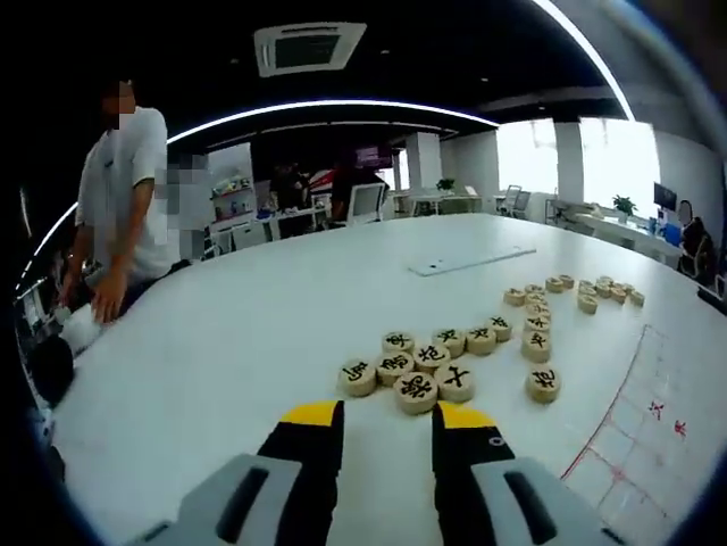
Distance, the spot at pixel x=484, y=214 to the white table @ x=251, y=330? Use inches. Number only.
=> 43.0
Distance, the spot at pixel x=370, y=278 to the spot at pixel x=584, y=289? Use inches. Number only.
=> 12.0
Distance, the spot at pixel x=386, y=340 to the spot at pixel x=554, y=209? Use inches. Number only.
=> 195.8
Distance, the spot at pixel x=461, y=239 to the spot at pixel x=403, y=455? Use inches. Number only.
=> 20.4
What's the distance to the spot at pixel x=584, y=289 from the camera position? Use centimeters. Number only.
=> 22.7
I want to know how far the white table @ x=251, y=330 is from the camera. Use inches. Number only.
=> 9.2
